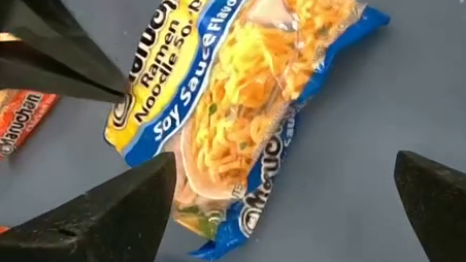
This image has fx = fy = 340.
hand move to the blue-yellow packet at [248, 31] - left: 1.6 cm; up: 3.7 cm; forward: 5.0 cm
